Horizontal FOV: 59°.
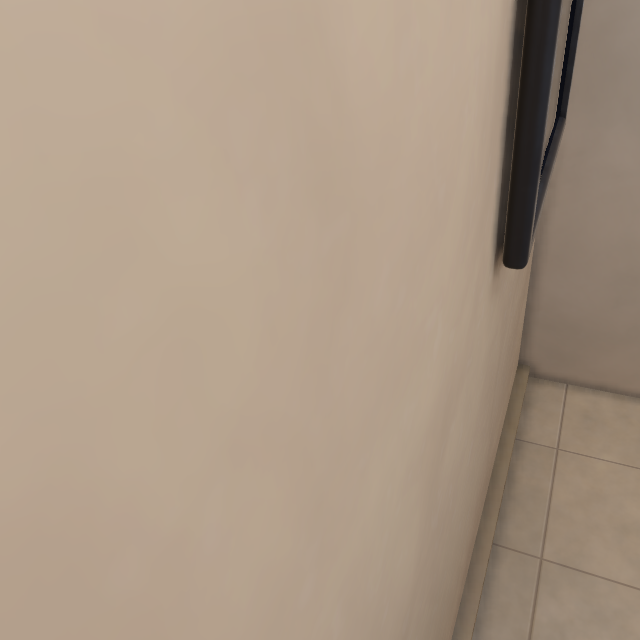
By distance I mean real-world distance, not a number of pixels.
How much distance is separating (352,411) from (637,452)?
163.0cm

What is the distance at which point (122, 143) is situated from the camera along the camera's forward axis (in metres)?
0.128

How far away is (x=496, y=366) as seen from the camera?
1.139 metres

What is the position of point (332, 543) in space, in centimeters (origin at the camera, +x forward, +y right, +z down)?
(32.5, 0.7, 12.9)

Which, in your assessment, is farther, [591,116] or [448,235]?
[591,116]

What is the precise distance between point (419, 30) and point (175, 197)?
229 mm

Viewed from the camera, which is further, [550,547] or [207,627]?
[550,547]

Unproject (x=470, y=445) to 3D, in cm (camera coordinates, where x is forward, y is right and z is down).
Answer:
(93.6, 25.0, 20.9)

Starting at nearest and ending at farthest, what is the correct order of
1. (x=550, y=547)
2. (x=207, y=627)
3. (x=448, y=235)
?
1. (x=207, y=627)
2. (x=448, y=235)
3. (x=550, y=547)

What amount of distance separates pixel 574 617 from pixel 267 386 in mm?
1427

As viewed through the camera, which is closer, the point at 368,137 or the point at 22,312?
the point at 22,312

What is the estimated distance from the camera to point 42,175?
110 millimetres

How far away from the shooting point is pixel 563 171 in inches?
56.80

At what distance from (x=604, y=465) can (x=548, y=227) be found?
2.297 feet

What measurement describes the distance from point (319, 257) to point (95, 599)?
0.148 m

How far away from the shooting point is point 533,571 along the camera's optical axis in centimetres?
140.9

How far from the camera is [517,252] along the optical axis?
0.776 m

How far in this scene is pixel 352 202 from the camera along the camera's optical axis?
0.866 ft

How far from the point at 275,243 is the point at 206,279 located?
0.139ft

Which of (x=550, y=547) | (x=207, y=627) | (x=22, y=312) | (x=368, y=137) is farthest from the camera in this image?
(x=550, y=547)

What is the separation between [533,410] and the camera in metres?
1.798

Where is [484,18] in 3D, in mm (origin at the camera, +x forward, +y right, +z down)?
(465, 136, -249)

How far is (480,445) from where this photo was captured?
1.109 m
